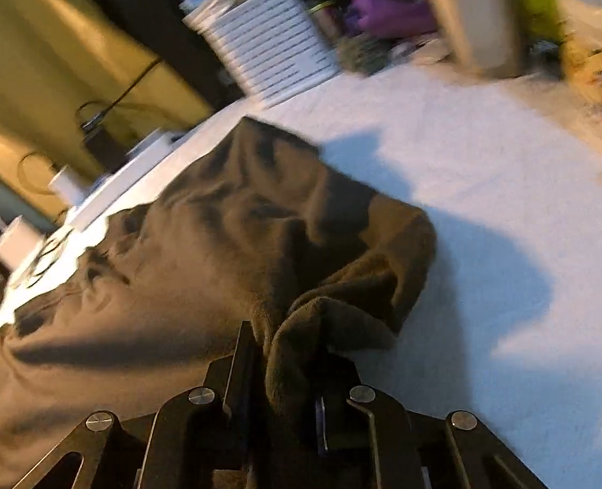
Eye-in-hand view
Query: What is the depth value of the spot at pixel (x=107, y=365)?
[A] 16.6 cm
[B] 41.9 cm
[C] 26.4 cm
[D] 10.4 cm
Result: A
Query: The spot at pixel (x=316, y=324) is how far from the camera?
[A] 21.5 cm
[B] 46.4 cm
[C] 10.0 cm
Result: C
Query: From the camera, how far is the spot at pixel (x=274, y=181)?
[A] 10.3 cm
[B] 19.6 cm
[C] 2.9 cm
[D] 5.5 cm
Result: B
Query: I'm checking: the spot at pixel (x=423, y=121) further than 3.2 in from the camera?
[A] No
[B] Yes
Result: B
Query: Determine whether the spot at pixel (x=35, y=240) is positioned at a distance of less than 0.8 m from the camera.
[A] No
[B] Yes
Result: B
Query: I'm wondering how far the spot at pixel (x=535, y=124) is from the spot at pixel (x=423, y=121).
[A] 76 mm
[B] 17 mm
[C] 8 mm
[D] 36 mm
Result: A
